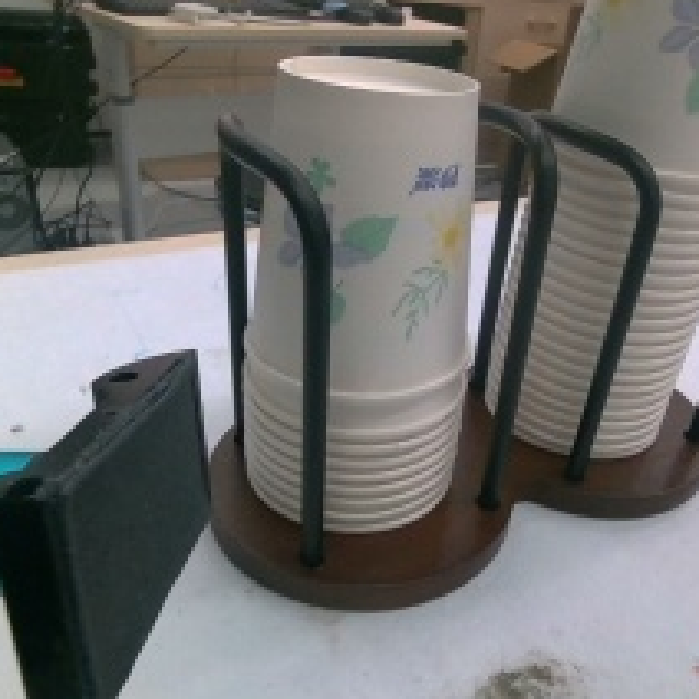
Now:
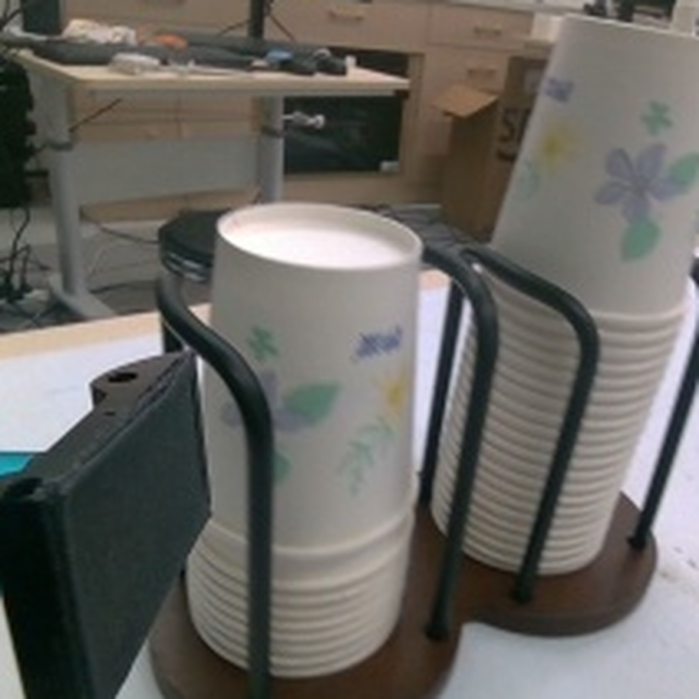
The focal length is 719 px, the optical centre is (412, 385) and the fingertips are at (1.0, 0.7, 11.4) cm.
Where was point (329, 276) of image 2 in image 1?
[386, 100]
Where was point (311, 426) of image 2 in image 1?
[368, 263]
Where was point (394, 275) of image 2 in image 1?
[451, 106]
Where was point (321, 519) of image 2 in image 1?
[376, 362]
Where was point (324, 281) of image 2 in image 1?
[381, 106]
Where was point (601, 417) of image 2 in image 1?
[660, 287]
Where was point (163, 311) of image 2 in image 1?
[223, 140]
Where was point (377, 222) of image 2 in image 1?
[432, 72]
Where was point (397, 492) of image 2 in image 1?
[451, 348]
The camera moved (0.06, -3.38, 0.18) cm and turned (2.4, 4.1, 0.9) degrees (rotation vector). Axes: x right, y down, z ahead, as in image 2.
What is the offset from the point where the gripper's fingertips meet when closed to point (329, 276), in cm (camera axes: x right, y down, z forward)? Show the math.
Same point in image 1: (386, 100)
Lens distortion: small
With the camera's turn undone = (386, 100) rotated by (-2.4, -4.1, -0.9) degrees = (331, 134)
Disparity in y = 134 - 276 = -142 px
Pixels from centre = 134 - 385 = -251 px
Depth = (focal length * move down - pixels from centre * move ahead) / disparity = (719 * (-3.38) - (-251) * 0.18) / (-142) = (-2430.22 - (-45.18)) / (-142) = -2385.04 / (-142) = 16.8 cm
Right of the camera = (x - centre x) * depth / focal length = (329 - 412) * 16.8 / 719 = -1.9 cm
Down from the camera = (y - centre y) * depth / focal length = (276 - 385) * 16.8 / 719 = -2.5 cm
Offset = (right, down, depth) - fingertips = (-1.9, -2.5, 16.8) - (1.0, 0.7, 11.4) = (-2.9, -3.2, 5.4) cm
Would closing now pinch that exact spot? no
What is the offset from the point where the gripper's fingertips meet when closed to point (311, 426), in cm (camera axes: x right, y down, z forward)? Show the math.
Same point in image 1: (368, 263)
Lens distortion: small
With the camera's turn undone = (368, 263) rotated by (-2.4, -4.1, -0.9) degrees = (315, 294)
Disparity in y = 294 - 426 = -132 px
Pixels from centre = 294 - 385 = -91 px
Depth = (focal length * move down - pixels from centre * move ahead) / disparity = (719 * (-3.38) - (-91) * 0.18) / (-132) = (-2430.22 - (-16.38)) / (-132) = -2413.84 / (-132) = 18.3 cm
Right of the camera = (x - centre x) * depth / focal length = (311 - 412) * 18.3 / 719 = -2.6 cm
Down from the camera = (y - centre y) * depth / focal length = (426 - 385) * 18.3 / 719 = 1.0 cm
Offset = (right, down, depth) - fingertips = (-2.6, 1.0, 18.3) - (1.0, 0.7, 11.4) = (-3.6, 0.3, 6.9) cm
Would closing now pinch that exact spot? no
